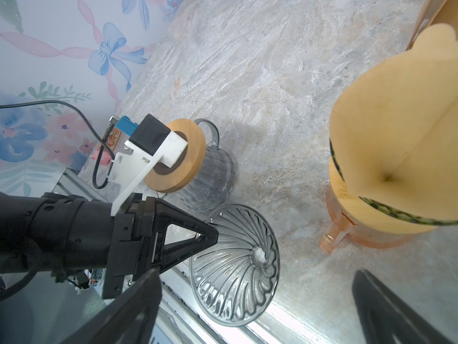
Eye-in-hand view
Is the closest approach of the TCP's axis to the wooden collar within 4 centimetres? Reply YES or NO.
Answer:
NO.
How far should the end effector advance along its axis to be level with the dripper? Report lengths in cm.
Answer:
10.6 centimetres or so.
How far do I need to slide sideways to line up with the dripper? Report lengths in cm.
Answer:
Just about 2.7 centimetres left.
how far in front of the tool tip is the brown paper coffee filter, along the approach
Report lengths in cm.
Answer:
Around 6.9 centimetres to go.
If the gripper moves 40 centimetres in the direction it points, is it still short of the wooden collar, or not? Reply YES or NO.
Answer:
NO.
